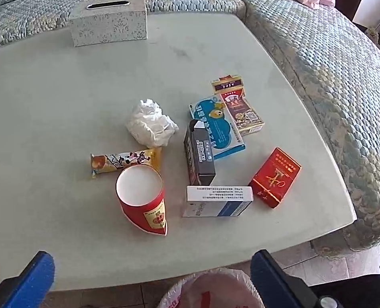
The camera is separated from the red paper cup near column 142, row 200 by 9.9 inches.
Of the point at column 165, row 70 and the point at column 109, row 111, the camera is closer to the point at column 109, row 111.
The distance between the lens and the point at column 194, row 243 is 12.6 inches.
Of the point at column 219, row 117 and the point at column 90, row 251, the camera is farther from the point at column 219, row 117.
Relative to the camera, the point at column 29, row 56 sits at a depth of 19.8 inches.
